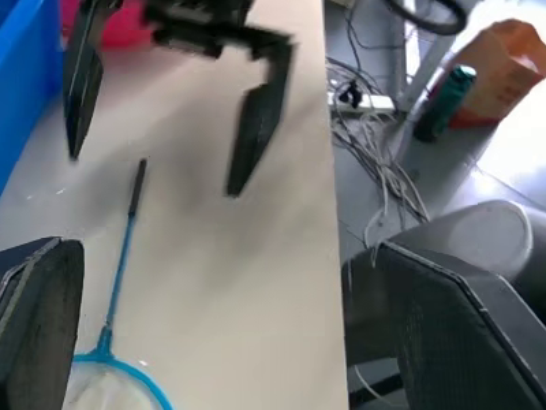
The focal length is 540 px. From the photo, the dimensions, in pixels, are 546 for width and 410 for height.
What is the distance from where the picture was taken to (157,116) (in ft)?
0.906

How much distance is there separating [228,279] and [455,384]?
16.0 centimetres

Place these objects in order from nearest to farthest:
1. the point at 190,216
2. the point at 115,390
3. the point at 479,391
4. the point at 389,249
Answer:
1. the point at 479,391
2. the point at 389,249
3. the point at 115,390
4. the point at 190,216

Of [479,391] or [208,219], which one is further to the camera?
[208,219]

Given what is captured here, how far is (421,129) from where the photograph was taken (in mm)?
1256

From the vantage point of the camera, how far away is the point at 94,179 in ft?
0.785

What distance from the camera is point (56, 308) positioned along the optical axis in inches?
2.93

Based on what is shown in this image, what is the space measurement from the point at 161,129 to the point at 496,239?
0.825 feet

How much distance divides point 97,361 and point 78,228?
0.062m

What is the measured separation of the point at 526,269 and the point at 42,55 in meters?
0.321

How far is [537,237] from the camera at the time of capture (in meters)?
0.369

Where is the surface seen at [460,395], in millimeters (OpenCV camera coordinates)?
(25, 25, 72)

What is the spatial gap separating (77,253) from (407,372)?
0.191ft

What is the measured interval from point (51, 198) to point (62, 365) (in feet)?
0.546

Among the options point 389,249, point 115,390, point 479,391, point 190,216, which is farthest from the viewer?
point 190,216

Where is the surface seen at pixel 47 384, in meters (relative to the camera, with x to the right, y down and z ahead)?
(-0.030, 0.024, 0.067)

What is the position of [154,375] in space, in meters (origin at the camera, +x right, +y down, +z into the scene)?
(-0.043, 0.062, 0.189)

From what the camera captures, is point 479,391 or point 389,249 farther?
point 389,249

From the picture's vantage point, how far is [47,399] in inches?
2.64

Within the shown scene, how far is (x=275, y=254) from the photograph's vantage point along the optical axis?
0.798 feet

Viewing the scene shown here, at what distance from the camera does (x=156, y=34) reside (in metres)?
0.241

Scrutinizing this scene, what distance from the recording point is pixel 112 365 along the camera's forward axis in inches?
7.39
